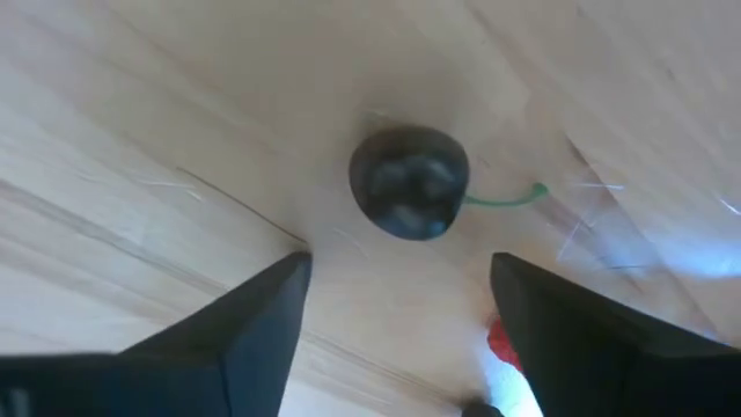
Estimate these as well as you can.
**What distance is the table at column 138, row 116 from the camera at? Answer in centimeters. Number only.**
8.1

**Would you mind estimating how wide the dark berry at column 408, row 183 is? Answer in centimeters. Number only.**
2.9

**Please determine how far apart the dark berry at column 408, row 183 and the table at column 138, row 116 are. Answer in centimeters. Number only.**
6.0

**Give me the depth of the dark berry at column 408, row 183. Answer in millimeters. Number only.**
85

